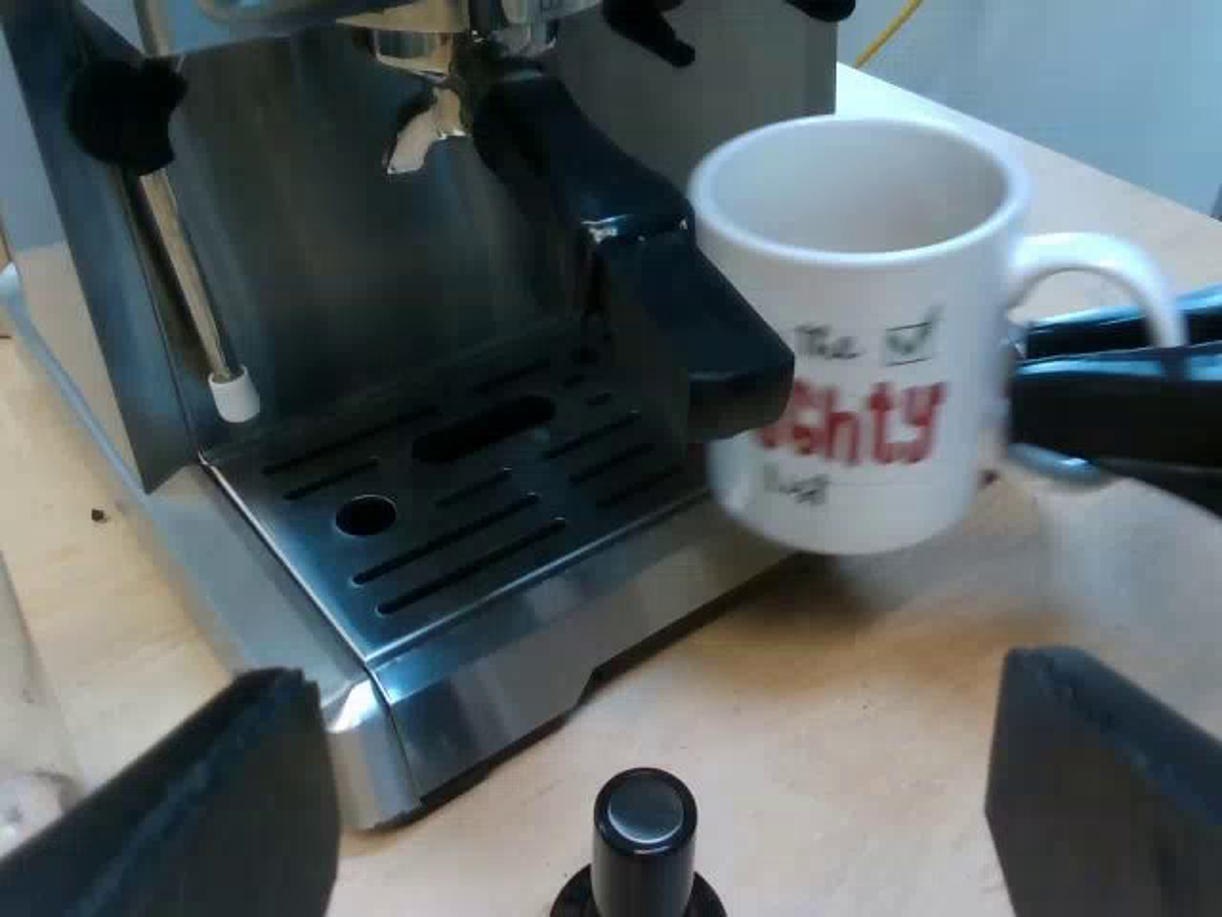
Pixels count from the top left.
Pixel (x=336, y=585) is 0.057 m above the table.
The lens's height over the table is 0.299 m.
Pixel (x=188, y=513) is 0.052 m above the table.
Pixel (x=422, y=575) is 0.056 m above the table.
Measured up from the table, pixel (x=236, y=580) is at 0.053 m.
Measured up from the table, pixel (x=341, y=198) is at 0.131 m.
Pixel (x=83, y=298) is 0.117 m above the table.
